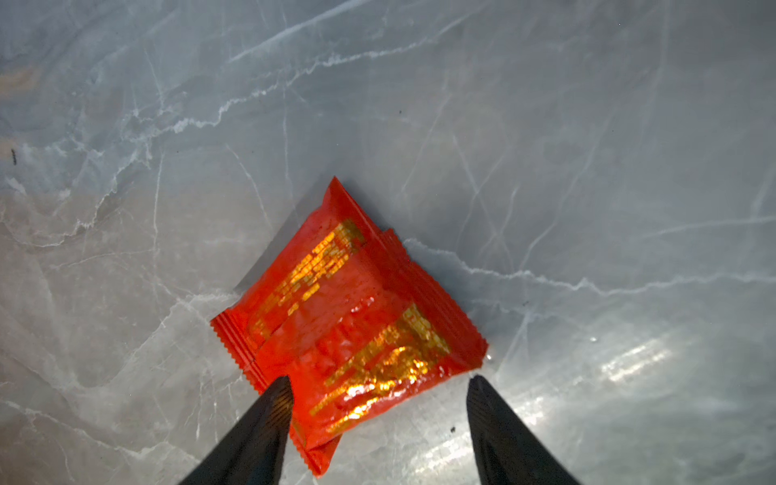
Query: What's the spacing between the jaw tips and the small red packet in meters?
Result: 0.026 m
